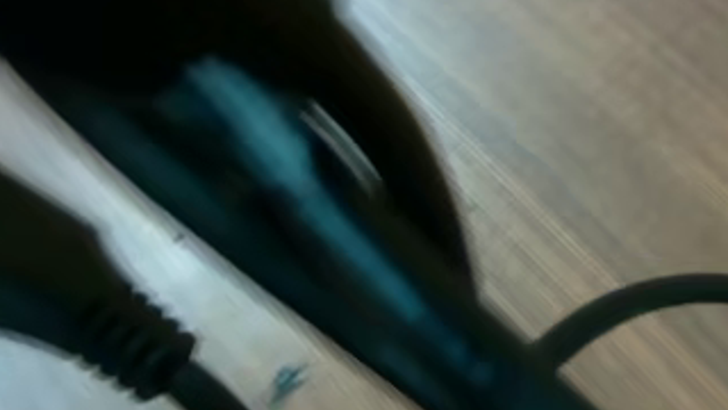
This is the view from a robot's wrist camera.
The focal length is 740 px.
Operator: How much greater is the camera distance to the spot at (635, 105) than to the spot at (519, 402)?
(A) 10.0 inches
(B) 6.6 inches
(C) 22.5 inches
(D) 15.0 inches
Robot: A
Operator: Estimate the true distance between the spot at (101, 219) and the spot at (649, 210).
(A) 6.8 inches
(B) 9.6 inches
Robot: B
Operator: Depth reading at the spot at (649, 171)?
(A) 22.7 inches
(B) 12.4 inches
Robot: B
